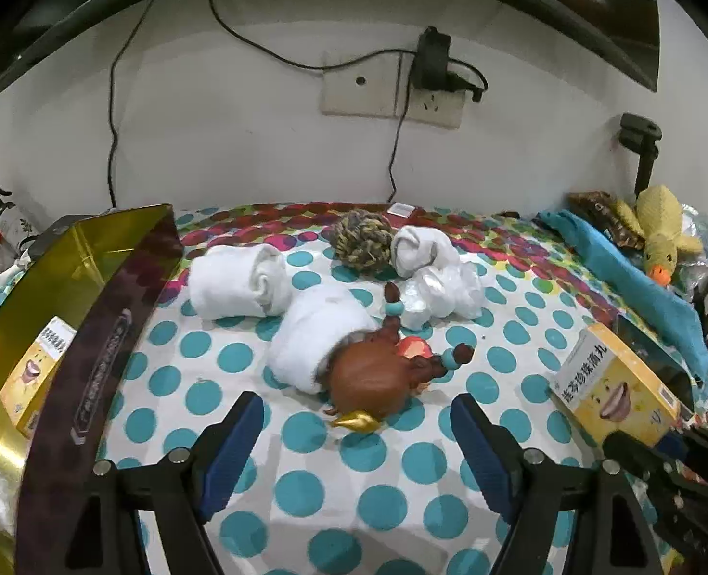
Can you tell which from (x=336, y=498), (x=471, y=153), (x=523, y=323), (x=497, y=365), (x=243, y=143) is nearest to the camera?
(x=336, y=498)

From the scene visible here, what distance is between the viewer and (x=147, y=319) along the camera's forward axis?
19.0cm

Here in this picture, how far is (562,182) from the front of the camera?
1.221 ft

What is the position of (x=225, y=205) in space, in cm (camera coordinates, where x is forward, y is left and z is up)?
(35.5, 16.9, 11.1)

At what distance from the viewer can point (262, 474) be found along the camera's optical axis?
0.120 metres

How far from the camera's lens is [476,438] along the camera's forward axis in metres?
0.082

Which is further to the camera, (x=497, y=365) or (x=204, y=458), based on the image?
(x=497, y=365)

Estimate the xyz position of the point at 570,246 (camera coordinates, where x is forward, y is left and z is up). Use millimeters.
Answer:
(358, -326, 70)

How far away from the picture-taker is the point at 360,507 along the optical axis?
11.2cm

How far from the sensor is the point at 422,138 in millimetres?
330

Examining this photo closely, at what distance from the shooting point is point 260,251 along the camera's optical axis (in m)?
0.185

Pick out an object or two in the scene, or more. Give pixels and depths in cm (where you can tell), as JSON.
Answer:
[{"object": "wall socket", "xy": [390, 92], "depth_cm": 28.7}, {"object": "brown toy figurine", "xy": [371, 376], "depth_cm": 13.5}, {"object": "rope ball", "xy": [361, 244]}, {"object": "dark purple lid", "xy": [72, 294]}]

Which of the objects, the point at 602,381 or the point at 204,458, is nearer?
the point at 204,458

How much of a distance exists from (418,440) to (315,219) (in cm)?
25.7

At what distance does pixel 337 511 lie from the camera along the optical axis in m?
0.109

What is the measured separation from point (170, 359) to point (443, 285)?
0.196 meters

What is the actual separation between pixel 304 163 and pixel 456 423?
33.0 cm

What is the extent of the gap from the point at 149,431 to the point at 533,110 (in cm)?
52.4
